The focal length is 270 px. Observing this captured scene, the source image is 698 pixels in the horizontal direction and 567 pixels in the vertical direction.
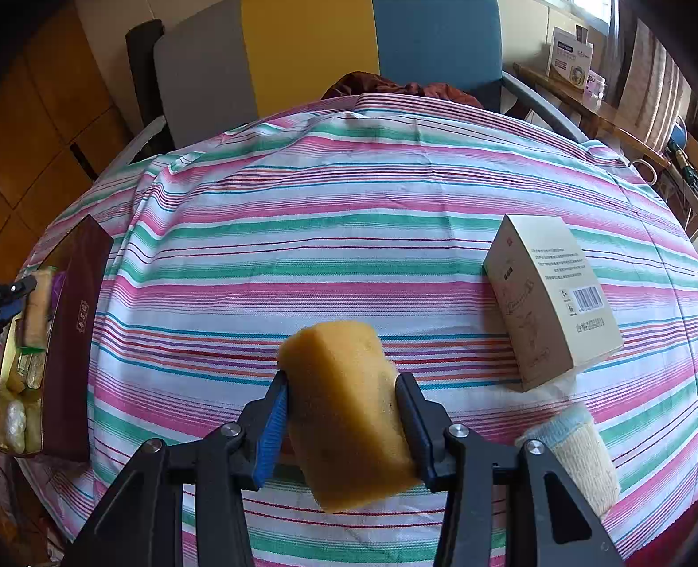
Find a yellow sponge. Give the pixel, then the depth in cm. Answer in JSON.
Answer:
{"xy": [345, 412], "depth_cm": 8.5}

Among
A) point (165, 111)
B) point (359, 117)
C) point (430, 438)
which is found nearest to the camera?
point (430, 438)

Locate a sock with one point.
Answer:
(580, 452)

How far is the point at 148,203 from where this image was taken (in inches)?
9.64

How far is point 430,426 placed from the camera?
7.5 centimetres

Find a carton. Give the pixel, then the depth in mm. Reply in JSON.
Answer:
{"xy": [549, 301], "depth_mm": 109}

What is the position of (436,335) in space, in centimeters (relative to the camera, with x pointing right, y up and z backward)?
(5.3, -3.1, -15.5)

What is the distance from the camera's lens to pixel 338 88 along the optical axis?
0.446m

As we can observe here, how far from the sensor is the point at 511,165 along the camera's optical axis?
247 mm

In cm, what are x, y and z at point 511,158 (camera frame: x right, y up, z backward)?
(19.0, 15.1, -25.4)

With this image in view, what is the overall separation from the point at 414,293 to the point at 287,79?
78.9cm

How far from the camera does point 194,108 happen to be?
67.6 centimetres

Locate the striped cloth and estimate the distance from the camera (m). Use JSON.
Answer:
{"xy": [350, 244], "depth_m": 0.198}

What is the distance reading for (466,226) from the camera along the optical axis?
201mm

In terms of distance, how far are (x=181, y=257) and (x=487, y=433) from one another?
26.3cm

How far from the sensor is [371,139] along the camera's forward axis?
270 millimetres

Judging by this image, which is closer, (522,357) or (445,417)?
(445,417)

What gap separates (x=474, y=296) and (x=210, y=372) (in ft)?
0.590

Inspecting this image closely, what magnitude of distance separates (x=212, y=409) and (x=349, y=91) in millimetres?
548

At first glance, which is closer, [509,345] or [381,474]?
[381,474]

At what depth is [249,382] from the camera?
14.7cm
